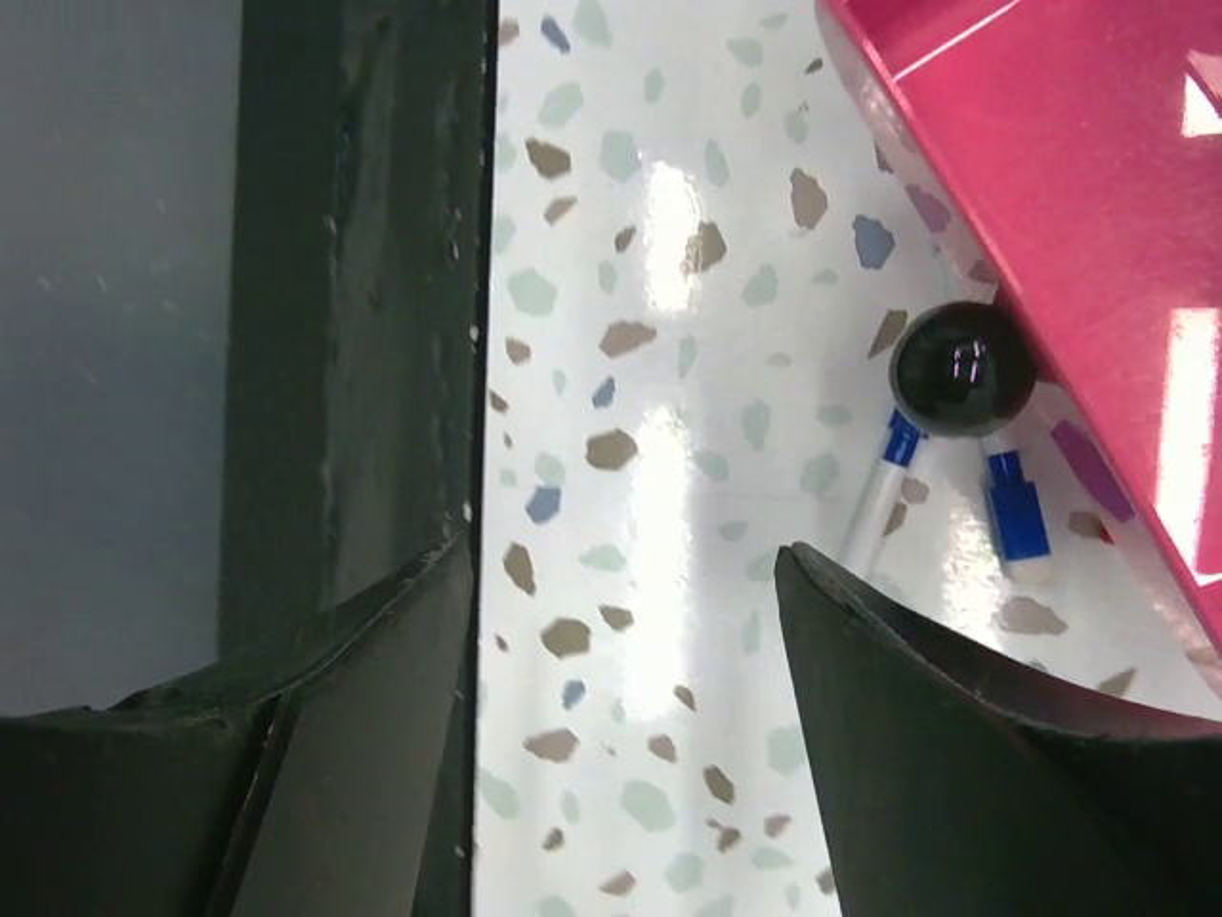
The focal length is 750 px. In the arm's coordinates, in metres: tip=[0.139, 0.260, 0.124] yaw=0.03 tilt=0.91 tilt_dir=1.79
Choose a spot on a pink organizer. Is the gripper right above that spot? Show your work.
Pink organizer: pixel (1045, 128)
Spot straight below the gripper: (700, 526)
Gap right in the image: about 0.091 m
Gap up in the image: about 0.097 m
Image right, in the arm's axes = (cos(yaw), sin(yaw)) = (cos(0.03), sin(0.03)) = (1.000, 0.030)
Image up, in the arm's axes = (-sin(yaw), cos(yaw)) = (-0.030, 1.000)
Move = gap right * image right + gap up * image up = 0.091 * (1.000, 0.030) + 0.097 * (-0.030, 1.000) = (0.088, 0.100) m
Goal = tip + move = (0.139, 0.260) + (0.088, 0.100) = (0.227, 0.360) m
Distance to move = sqrt(0.088^2 + 0.100^2) = 0.133 m
Lined up (within 0.02 m)? 0.133 >= 0.02, so no
